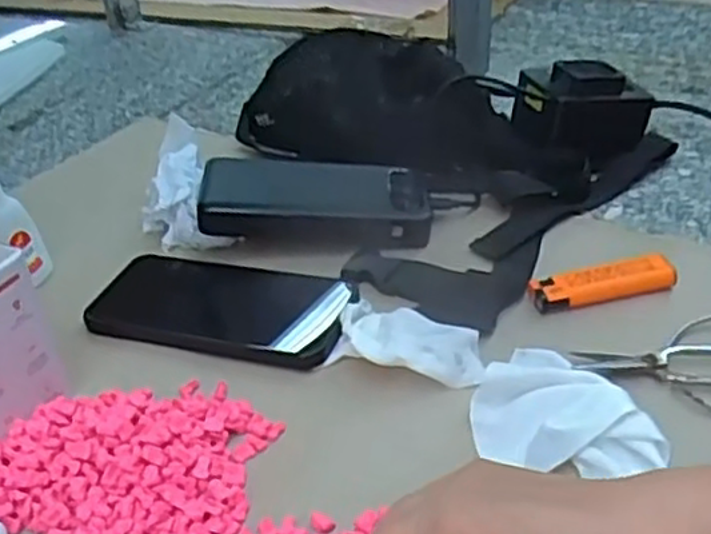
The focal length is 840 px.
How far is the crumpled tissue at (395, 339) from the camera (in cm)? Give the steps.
Edge pixels: (337, 343), (485, 368)
Actual size ≈ 8.3 cm
Size in the image = sqrt((485 - 337)^2 + (368 - 343)^2) = 150 px
Depth = focal length * actual size / size in the image = 840 * 8.3 / 150 = 46.5 cm
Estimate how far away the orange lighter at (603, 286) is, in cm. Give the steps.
Edge pixels: (530, 297), (674, 268)
Actual size ≈ 8.7 cm
Size in the image = sqrt((674 - 530)^2 + (297 - 268)^2) = 147 px
Depth = focal length * actual size / size in the image = 840 * 8.7 / 147 = 49.7 cm
